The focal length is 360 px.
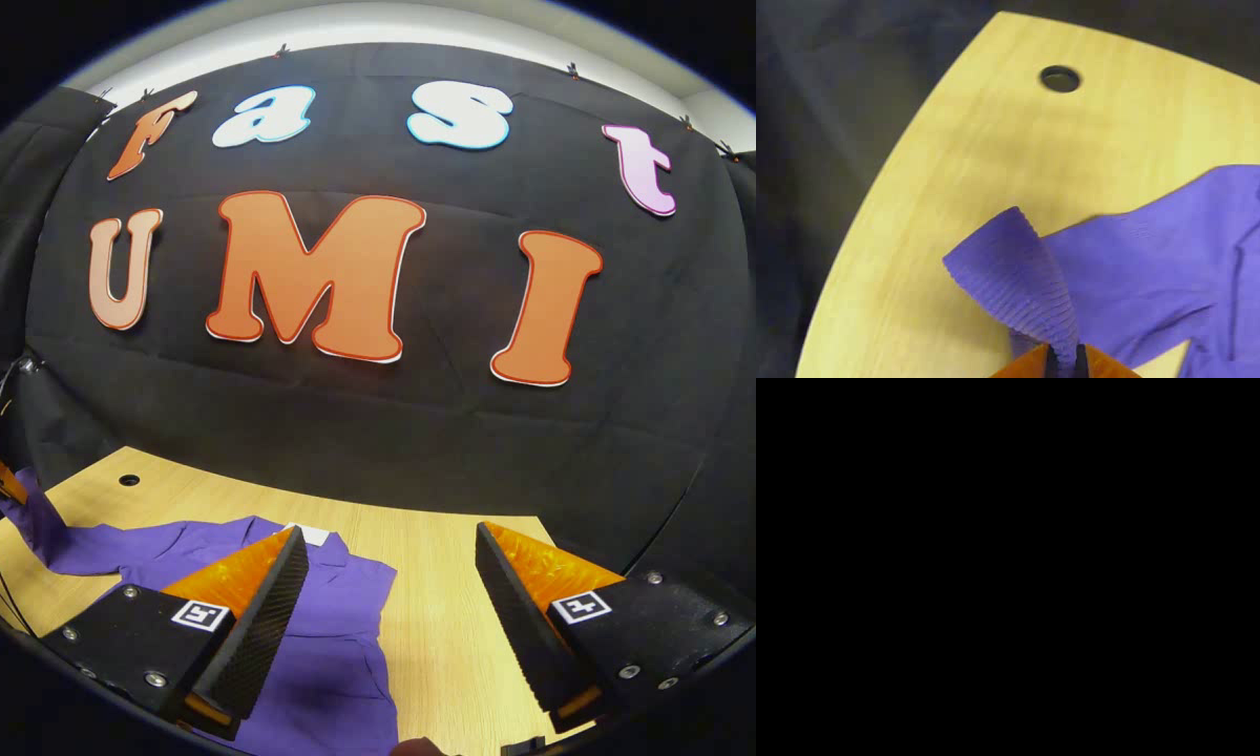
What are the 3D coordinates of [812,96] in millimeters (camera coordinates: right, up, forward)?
(-422, 224, 646)

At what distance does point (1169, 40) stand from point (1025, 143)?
30.9 centimetres

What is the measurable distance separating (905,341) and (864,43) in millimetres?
599

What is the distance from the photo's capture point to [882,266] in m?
0.320

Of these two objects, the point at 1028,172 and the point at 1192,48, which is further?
the point at 1192,48

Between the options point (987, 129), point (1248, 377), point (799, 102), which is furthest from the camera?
point (799, 102)

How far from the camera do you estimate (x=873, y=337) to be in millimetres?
283

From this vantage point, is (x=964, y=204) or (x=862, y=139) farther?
(x=862, y=139)

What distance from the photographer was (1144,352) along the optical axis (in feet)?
0.854

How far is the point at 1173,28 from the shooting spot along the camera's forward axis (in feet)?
1.411

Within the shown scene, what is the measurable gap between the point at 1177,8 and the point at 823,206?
913 mm

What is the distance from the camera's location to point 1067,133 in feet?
1.291

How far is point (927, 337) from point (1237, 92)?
0.540m

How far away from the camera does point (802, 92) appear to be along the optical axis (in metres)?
0.627

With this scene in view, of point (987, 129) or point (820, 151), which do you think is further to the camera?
point (820, 151)

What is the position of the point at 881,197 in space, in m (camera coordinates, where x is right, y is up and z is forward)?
(-0.137, -0.008, 0.361)

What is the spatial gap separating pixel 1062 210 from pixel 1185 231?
0.422 feet

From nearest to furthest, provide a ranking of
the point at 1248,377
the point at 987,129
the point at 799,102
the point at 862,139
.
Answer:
the point at 1248,377
the point at 987,129
the point at 799,102
the point at 862,139

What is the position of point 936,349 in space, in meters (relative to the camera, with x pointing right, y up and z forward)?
(-0.068, -0.156, 0.277)

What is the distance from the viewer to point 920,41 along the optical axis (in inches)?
24.71

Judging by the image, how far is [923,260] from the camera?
32.2 centimetres

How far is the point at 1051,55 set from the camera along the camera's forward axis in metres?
0.470

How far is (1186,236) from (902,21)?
62.8 centimetres
